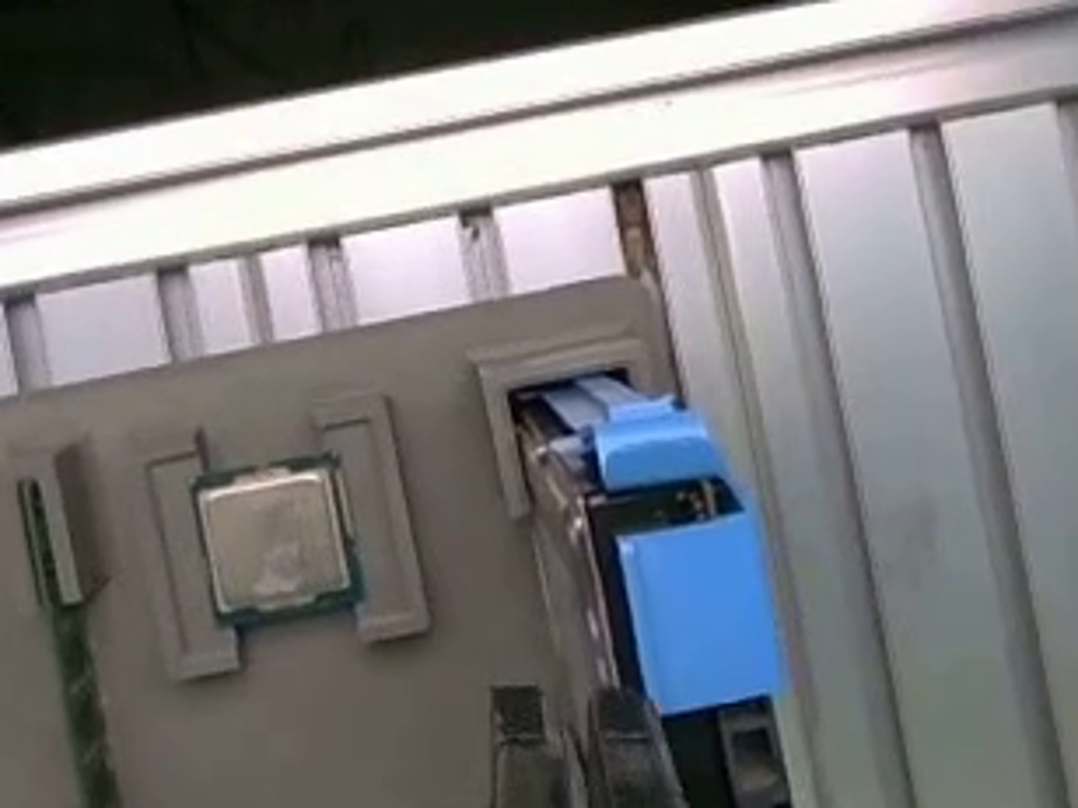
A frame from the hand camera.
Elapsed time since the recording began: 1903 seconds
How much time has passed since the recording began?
1903 seconds
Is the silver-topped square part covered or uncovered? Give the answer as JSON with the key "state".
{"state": "uncovered"}
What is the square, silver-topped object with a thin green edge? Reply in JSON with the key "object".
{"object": "processor chip"}
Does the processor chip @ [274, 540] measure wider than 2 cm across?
Yes.
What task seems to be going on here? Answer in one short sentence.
A gripper seems to be handling computer parts held in a fixture.
